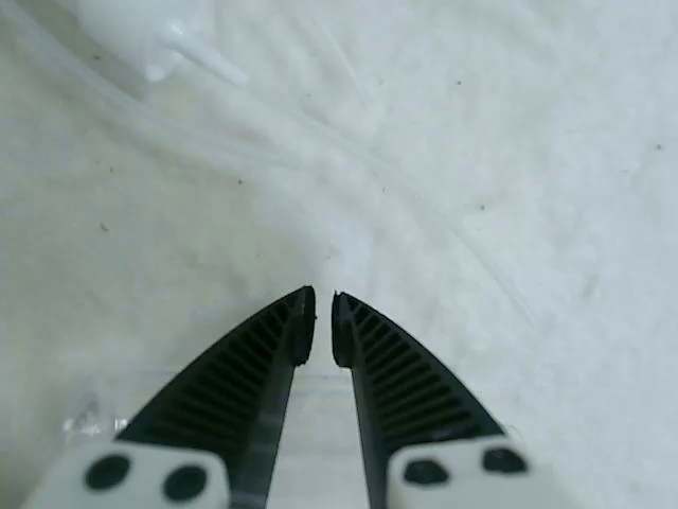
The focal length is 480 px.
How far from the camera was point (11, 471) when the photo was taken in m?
0.146

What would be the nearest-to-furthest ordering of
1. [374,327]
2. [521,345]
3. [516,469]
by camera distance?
[516,469], [374,327], [521,345]

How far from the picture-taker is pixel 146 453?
0.251ft

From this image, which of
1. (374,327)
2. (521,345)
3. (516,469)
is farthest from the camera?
(521,345)

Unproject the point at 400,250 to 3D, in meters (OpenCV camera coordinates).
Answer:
(0.018, -0.001, 0.158)

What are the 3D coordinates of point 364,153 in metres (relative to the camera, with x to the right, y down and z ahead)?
(0.006, -0.033, 0.153)

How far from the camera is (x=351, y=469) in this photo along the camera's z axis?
0.539 ft

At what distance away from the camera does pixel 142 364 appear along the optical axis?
0.490ft

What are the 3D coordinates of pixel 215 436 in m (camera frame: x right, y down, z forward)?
(-0.024, 0.033, 0.087)

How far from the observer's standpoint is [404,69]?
0.153 m

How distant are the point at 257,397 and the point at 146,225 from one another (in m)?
0.071

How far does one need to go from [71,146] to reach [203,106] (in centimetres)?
3.9

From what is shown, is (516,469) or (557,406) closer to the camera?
(516,469)

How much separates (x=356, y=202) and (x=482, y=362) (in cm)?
7.2

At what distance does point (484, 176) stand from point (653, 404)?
0.373 ft

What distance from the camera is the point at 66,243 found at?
0.141m

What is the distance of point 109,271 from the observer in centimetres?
14.4

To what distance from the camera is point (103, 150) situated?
5.49 inches

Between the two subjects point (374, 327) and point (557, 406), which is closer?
point (374, 327)

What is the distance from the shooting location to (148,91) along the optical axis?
138 mm

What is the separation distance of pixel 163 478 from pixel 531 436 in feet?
0.471

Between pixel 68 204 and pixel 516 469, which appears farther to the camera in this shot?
pixel 68 204

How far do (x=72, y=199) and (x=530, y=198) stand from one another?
0.146 m
